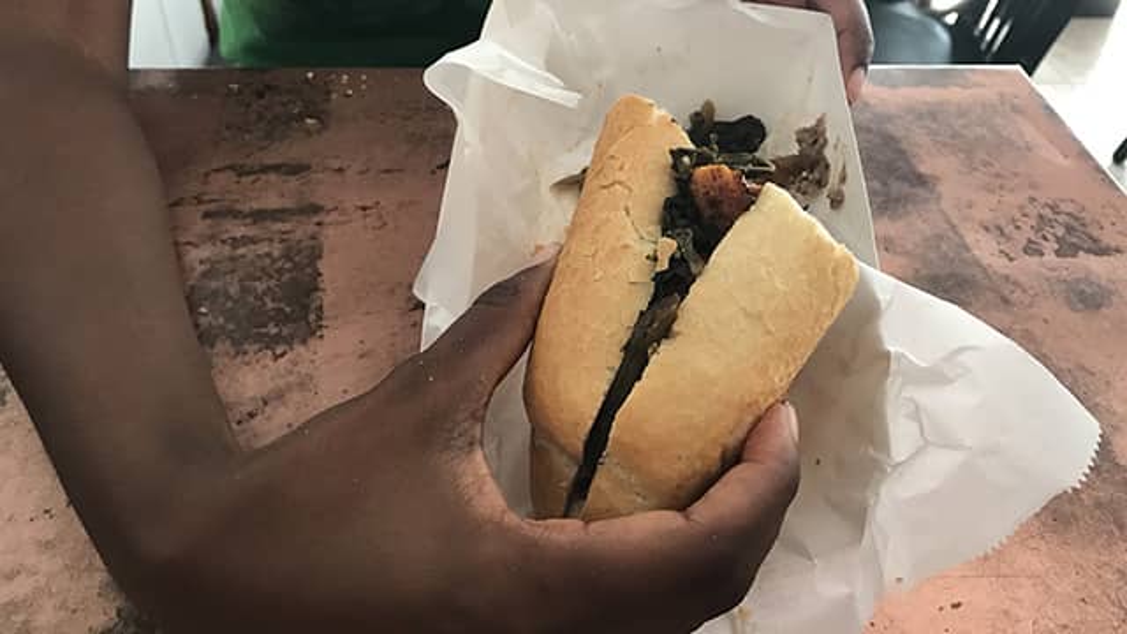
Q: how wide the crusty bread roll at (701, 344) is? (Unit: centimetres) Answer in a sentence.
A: The width across the crusty bread roll at (701, 344) works out to 9.1 centimetres.
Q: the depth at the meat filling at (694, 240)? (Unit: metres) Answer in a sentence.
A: The estimated depth of the meat filling at (694, 240) from the camera is 0.641 metres.
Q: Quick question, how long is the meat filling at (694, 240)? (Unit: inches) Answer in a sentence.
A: The longest side of the meat filling at (694, 240) is approximately 6.3 inches.
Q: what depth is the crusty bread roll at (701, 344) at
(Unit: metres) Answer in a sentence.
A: Measured from the camera, the crusty bread roll at (701, 344) is 0.606 metres away.
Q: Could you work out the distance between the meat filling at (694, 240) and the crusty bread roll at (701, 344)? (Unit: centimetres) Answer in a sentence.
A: Going straight from the meat filling at (694, 240) to the crusty bread roll at (701, 344) covers 5.1 centimetres.
